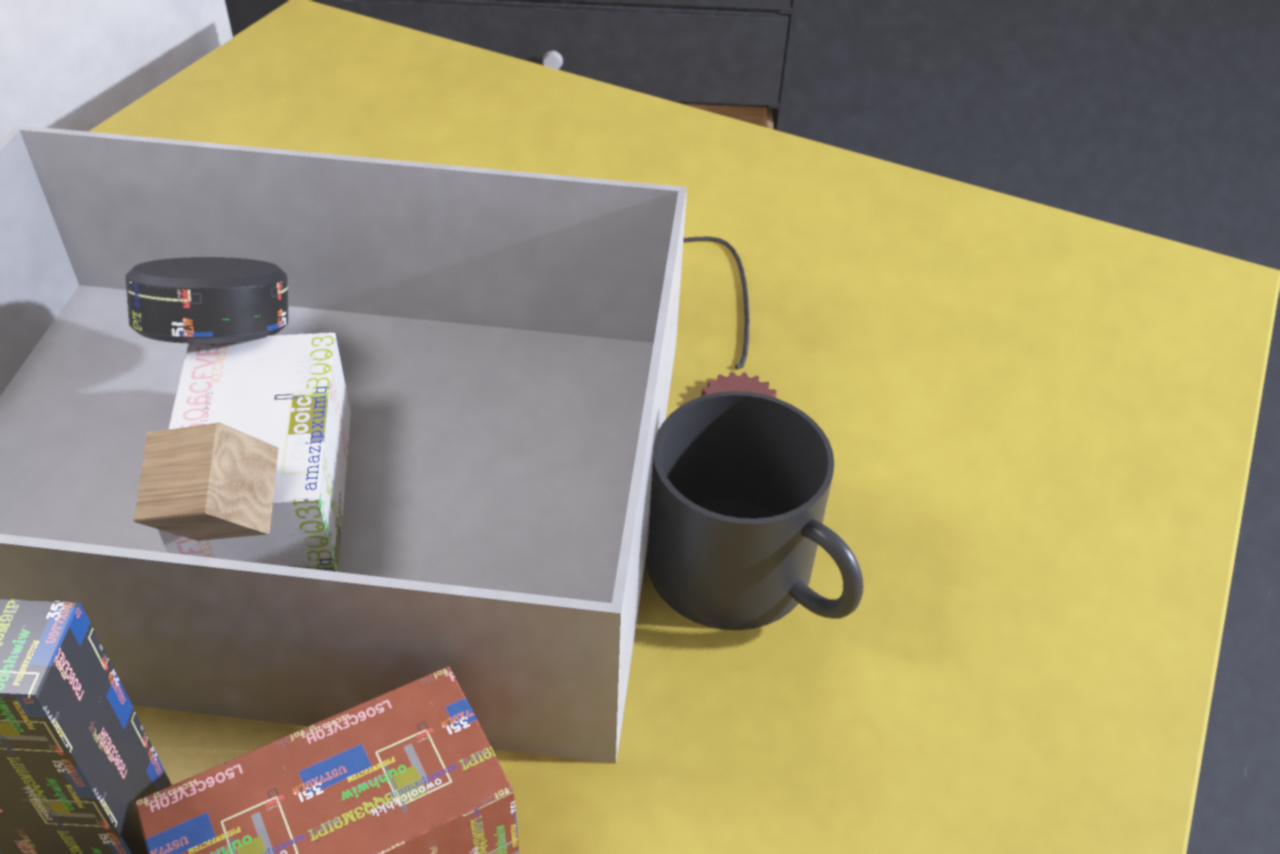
**Question:** Along the viewing direction, how far away is the can @ (207,300)?
**Answer:** 24.9 in.

**Question:** The cube @ (207,482) and the mug @ (745,480): which is further from the camera?
**Answer:** The mug.

**Question:** camera to the point at (635,603) distance pls
**Answer:** 23.3 in.

**Question:** Please report how much more distance separates the camera from the point at (493,234) than from the point at (667,572).
**Answer:** 4.3 in.

**Question:** Need to know if the point at (496,566) is further from the camera than the point at (583,729).
**Answer:** Yes.

**Question:** How far from the camera would you say the point at (338,658) is?
**Answer:** 20.7 in.

